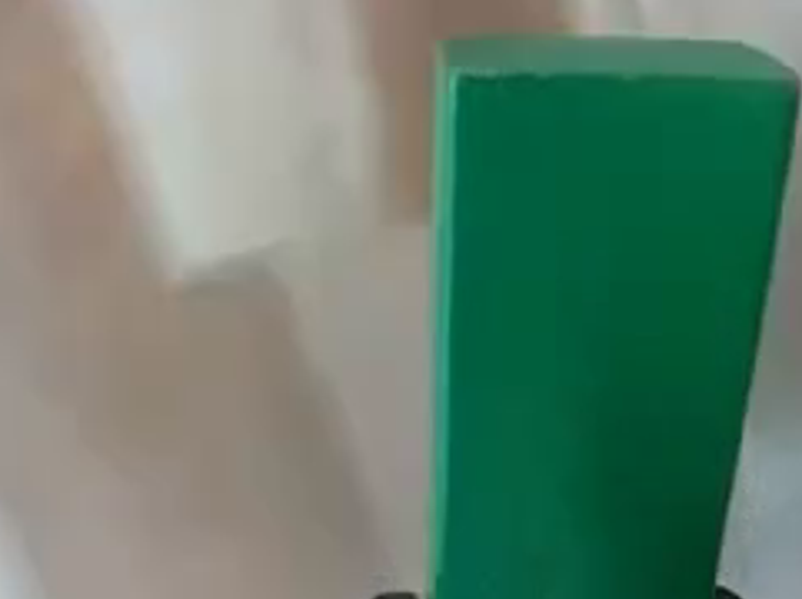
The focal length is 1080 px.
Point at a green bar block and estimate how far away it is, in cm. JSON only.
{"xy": [607, 138], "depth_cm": 7.3}
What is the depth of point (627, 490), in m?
0.086
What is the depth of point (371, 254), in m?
0.110
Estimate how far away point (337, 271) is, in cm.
11.0
